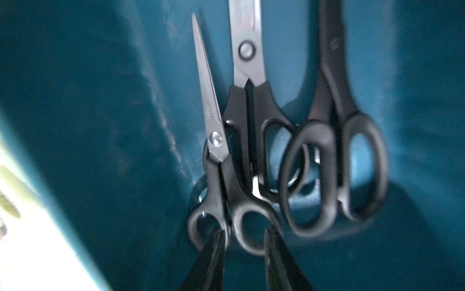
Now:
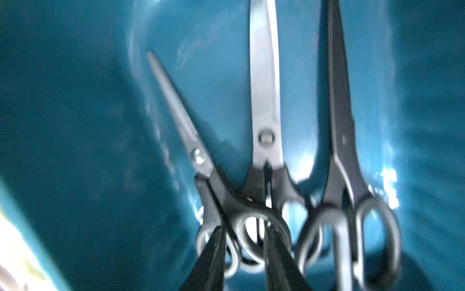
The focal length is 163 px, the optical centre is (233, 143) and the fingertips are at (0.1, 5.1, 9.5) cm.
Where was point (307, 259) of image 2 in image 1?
[291, 191]
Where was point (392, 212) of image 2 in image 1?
[382, 134]
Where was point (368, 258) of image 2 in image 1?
[354, 190]
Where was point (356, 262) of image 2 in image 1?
[341, 187]
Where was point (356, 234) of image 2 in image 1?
[342, 157]
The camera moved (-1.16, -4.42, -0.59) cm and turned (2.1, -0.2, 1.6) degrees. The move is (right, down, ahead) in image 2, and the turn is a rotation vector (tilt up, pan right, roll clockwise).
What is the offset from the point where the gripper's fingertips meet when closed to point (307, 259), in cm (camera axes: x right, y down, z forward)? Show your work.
In image 1: (291, 191)
Lens distortion: small, but non-square pixels can throw off triangulation
Depth ≈ 11.1 cm
Right of the camera ≈ 5.0 cm
Down from the camera ≈ 7.3 cm
Offset = (right, down, depth) - fingertips = (5.0, 7.3, 11.1) - (0.1, 5.1, 9.5) = (4.9, 2.2, 1.6) cm
Would the fingertips close on that exact spot? no
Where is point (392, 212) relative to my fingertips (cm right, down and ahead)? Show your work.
In image 1: (382, 134)
Lens distortion: small
Without the rotation = (382, 134) rotated by (-2.1, 0.2, -1.6) degrees = (383, 136)
Parallax in y = 136 - 212 = -76 px
Pixels from centre = 136 - 143 = -7 px
Depth = (focal length × move down - pixels from centre × move ahead) / parallax = (163 × (-4.42) - (-7) × (-0.59)) / (-76) = (-720.46 - 4.13) / (-76) = -724.59 / (-76) = 9.5 cm
Right of the camera ≈ 9.3 cm
Down from the camera ≈ 3.8 cm
Offset = (right, down, depth) - fingertips = (9.3, 3.8, 9.5) - (0.1, 5.1, 9.5) = (9.2, -1.3, 0.0) cm
Would the fingertips close on that exact spot? no
